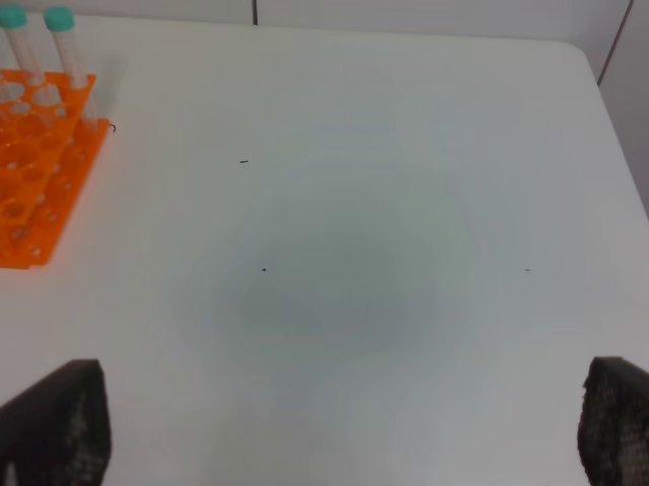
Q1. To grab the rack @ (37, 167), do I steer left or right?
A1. Left, as far as I can tell.

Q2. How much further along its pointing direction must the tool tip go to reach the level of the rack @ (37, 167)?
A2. The rack @ (37, 167): 13.9 in.

